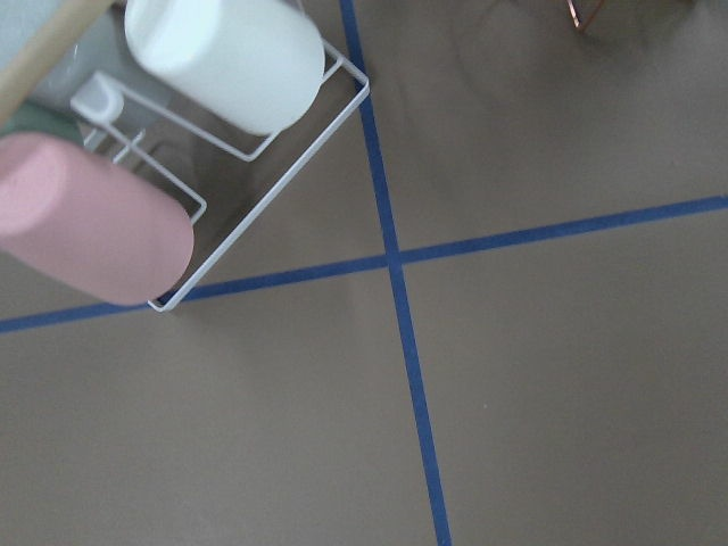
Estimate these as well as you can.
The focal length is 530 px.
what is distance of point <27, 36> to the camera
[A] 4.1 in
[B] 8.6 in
[B]
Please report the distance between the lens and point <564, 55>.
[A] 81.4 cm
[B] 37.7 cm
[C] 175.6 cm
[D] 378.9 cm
[B]
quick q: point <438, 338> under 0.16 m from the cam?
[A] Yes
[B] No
[B]
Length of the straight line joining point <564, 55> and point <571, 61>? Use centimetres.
0.7 cm
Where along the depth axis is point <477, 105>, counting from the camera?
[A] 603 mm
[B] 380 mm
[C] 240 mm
[B]
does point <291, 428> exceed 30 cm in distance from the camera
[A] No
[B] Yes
[B]
